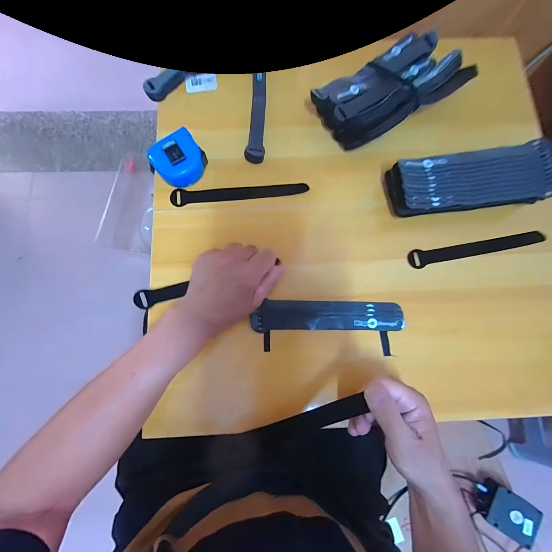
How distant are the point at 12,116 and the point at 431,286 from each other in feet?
4.75

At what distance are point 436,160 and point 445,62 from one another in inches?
5.81

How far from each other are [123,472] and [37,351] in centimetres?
123.7

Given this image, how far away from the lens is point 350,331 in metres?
0.36

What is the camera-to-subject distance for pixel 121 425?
27.5cm

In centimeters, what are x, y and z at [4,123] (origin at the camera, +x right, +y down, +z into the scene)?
(-95.7, -53.7, 95.2)

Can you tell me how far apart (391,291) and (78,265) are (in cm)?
128.3

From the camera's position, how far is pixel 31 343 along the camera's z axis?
4.100ft

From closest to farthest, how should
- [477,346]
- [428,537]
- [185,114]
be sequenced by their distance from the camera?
[428,537]
[185,114]
[477,346]

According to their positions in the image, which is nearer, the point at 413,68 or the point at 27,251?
the point at 413,68

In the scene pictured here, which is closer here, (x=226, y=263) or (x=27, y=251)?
(x=226, y=263)

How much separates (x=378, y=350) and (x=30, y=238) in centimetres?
132.6

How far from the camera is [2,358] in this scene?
1200 millimetres

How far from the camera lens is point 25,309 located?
1207 millimetres

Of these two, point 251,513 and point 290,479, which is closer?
point 251,513

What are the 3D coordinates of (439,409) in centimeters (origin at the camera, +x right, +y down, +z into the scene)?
(36.0, 29.5, 59.5)

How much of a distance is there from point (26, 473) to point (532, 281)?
0.68m

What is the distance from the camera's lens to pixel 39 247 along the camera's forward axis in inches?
42.82

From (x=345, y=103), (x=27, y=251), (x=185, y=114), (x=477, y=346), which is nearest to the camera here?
(x=345, y=103)

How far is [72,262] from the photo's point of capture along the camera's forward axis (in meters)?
1.18

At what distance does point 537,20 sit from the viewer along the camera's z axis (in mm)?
485

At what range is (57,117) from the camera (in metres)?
0.98

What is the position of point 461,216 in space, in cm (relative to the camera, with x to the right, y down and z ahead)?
(31.4, -10.1, 45.6)
